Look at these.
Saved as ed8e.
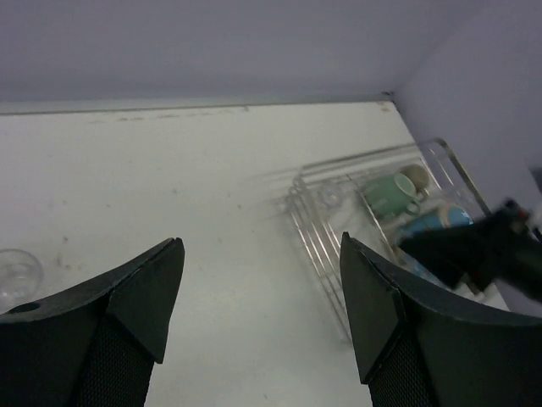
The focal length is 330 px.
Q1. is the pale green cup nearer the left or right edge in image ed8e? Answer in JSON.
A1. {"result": "right"}

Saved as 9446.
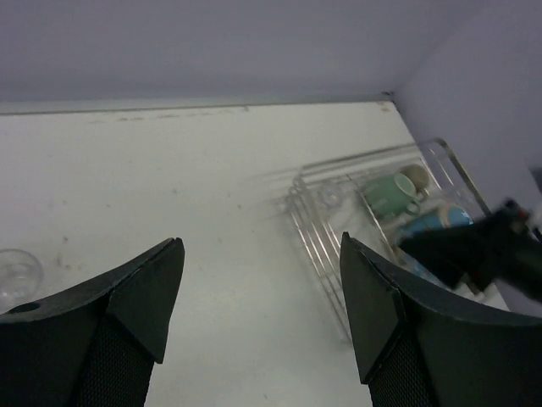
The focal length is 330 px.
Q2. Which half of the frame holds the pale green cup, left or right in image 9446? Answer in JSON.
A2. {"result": "right"}

